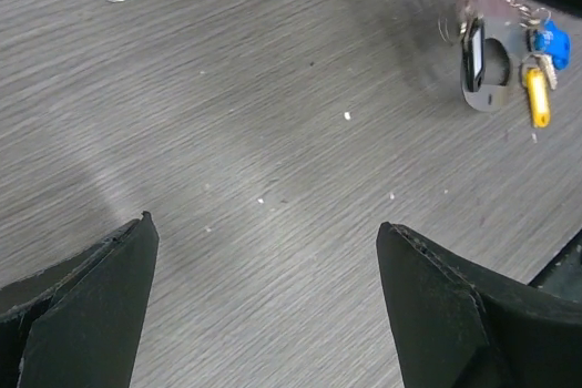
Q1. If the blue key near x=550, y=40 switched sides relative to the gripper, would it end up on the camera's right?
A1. no

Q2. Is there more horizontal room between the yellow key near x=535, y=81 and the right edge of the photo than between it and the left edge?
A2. no

